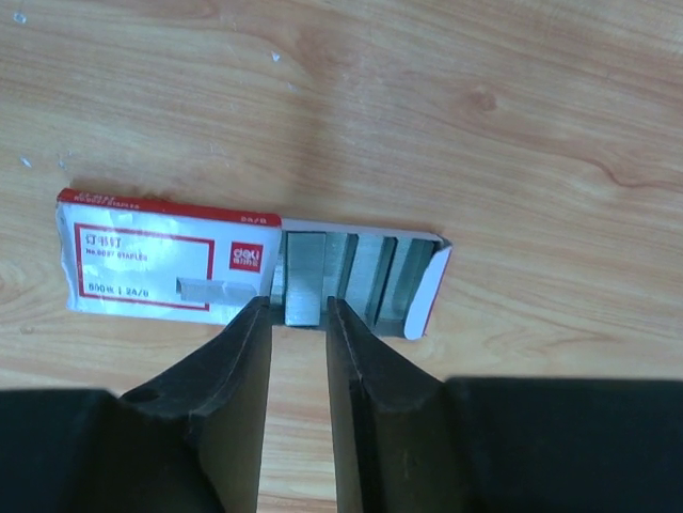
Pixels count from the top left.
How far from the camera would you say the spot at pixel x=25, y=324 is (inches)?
~6.1 inches
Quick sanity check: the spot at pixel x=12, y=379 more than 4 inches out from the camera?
yes
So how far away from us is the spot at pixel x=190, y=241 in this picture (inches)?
~5.4 inches
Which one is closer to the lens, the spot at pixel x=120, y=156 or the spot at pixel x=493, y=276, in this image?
the spot at pixel x=120, y=156
